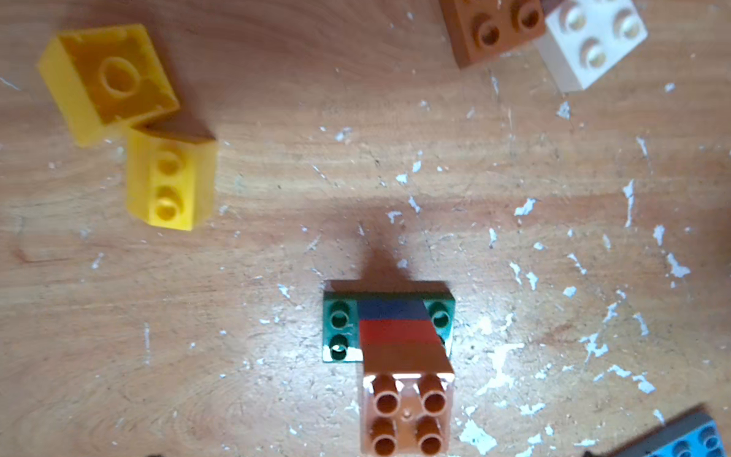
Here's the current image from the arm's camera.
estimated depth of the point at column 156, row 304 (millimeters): 198
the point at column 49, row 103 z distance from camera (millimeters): 176
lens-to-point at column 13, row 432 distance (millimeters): 207
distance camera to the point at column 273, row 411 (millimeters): 214
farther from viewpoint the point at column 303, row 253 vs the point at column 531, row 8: point at column 303, row 253
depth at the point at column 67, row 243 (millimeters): 189
